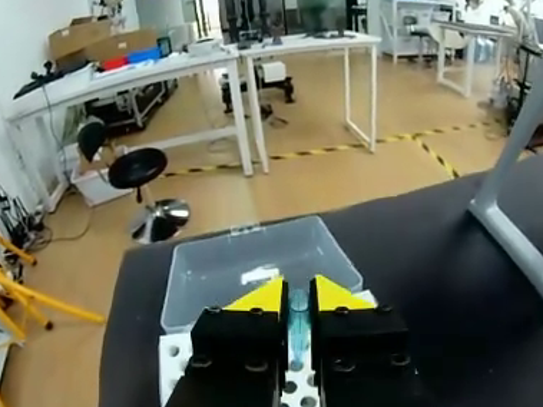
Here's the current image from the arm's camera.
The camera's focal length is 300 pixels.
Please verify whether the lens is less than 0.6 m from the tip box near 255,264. yep
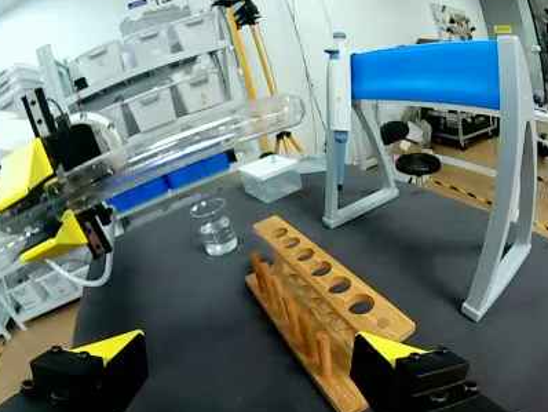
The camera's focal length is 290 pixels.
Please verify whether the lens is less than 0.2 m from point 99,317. nope
